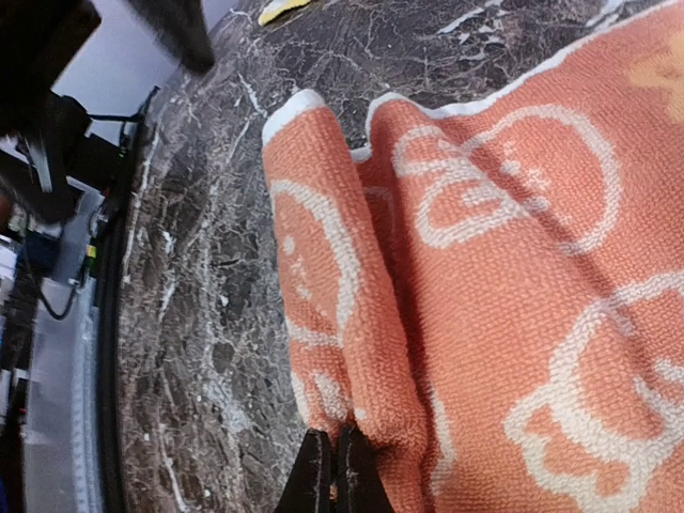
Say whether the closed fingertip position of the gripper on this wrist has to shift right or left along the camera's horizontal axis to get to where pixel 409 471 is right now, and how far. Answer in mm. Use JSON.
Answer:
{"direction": "right", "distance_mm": 19}

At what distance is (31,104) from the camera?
4.74 inches

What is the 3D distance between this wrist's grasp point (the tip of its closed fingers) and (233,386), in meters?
0.07

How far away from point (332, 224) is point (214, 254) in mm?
131

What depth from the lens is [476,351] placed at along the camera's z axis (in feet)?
0.24

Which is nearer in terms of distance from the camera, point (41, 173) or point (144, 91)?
point (41, 173)

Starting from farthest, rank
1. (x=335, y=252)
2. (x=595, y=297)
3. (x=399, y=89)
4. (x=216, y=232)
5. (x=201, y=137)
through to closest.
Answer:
1. (x=201, y=137)
2. (x=216, y=232)
3. (x=399, y=89)
4. (x=335, y=252)
5. (x=595, y=297)

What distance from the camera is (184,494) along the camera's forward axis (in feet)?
0.48

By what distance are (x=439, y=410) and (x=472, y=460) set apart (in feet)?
0.05

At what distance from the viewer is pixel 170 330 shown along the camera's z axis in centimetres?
20.1

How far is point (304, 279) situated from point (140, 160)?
382mm

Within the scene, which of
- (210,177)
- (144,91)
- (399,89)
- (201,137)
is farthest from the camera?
(144,91)

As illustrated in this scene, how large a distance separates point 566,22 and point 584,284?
0.390 ft

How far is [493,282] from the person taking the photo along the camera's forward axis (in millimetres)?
72

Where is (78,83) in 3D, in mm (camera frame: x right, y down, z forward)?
(-454, -310, 497)

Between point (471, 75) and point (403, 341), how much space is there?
11.1cm

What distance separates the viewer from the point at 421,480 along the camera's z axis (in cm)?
8.0

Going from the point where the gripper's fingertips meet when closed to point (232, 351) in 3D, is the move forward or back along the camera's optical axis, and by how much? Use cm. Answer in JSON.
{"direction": "forward", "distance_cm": 6.6}

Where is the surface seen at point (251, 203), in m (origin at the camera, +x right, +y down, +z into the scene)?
(-0.043, -0.029, 0.191)

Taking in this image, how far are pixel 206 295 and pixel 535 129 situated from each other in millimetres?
169

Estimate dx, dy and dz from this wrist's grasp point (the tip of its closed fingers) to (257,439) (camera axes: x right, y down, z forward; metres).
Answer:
(-0.030, 0.021, 0.039)

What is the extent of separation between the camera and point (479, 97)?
0.402 ft

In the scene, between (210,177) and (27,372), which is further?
(27,372)

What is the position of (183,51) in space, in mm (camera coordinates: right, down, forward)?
(-41, -56, 84)

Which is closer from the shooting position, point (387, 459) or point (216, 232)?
point (387, 459)

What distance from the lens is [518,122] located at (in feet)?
0.31

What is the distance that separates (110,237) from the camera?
0.36 m
